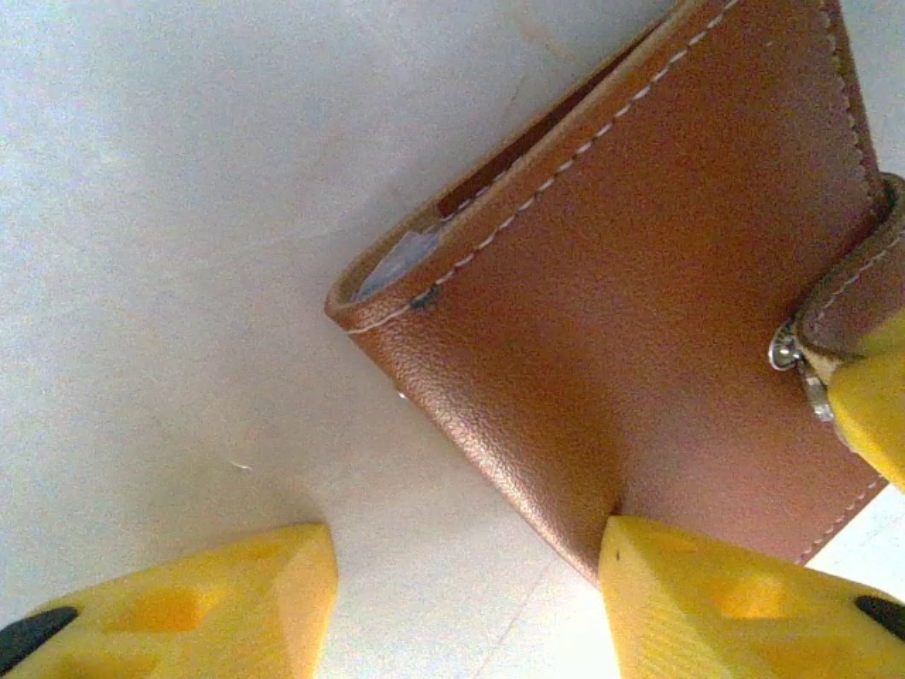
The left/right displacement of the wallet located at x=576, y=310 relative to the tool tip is 0.014 m to the right.
